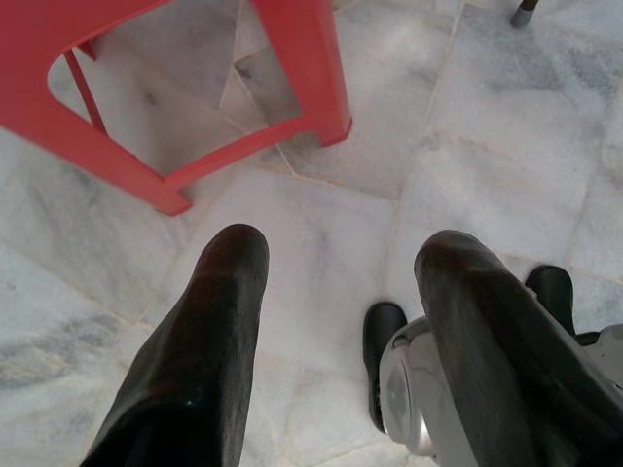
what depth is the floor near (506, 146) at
About 0.620 meters
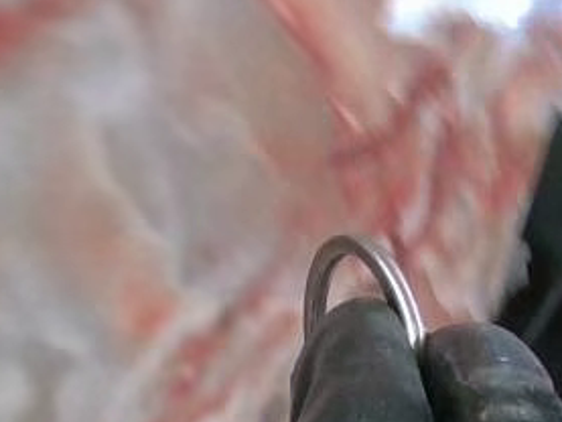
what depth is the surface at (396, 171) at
About 0.412 meters
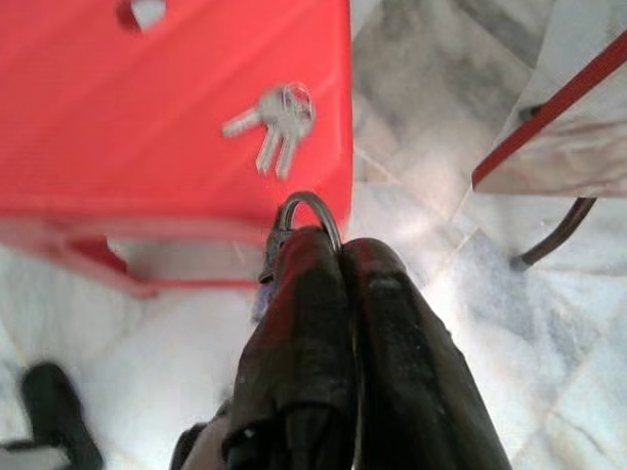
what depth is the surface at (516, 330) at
About 0.682 meters
